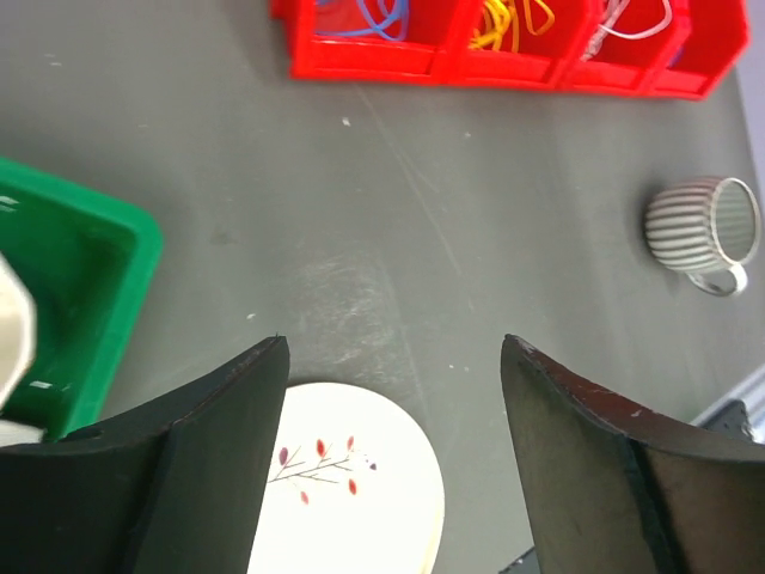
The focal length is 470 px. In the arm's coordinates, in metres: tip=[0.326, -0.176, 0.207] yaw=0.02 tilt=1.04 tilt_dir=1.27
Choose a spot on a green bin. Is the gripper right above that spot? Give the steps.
Green bin: pixel (84, 248)
Spot straight below the gripper: (264, 339)
Offset right in the picture ≈ -0.106 m
Offset up in the picture ≈ 0.054 m
Picture right, in the arm's axes = (cos(yaw), sin(yaw)) = (cos(0.02), sin(0.02)) = (1.000, 0.020)
Picture up, in the arm's axes = (-sin(yaw), cos(yaw)) = (-0.020, 1.000)
Move = offset right × picture right + offset up × picture up = -0.106 × (1.000, 0.020) + 0.054 × (-0.020, 1.000) = (-0.107, 0.052) m
Goal = tip + move = (0.326, -0.176) + (-0.107, 0.052) = (0.219, -0.124) m
Length of the move = √((-0.107)² + 0.052²) = 0.119 m
Lined up (within 0.02 m)? 0.119 ≥ 0.02, so no
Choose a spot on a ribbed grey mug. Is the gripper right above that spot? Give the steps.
Ribbed grey mug: pixel (702, 221)
Spot straight below the gripper: (264, 339)
Offset right in the picture ≈ 0.400 m
Offset up in the picture ≈ 0.109 m
Picture right, in the arm's axes = (cos(yaw), sin(yaw)) = (cos(0.02), sin(0.02)) = (1.000, 0.020)
Picture up, in the arm's axes = (-sin(yaw), cos(yaw)) = (-0.020, 1.000)
Move = offset right × picture right + offset up × picture up = 0.400 × (1.000, 0.020) + 0.109 × (-0.020, 1.000) = (0.398, 0.117) m
Goal = tip + move = (0.326, -0.176) + (0.398, 0.117) = (0.724, -0.059) m
Length of the move = √(0.398² + 0.117²) = 0.415 m
Lined up (within 0.02 m)? 0.415 ≥ 0.02, so no
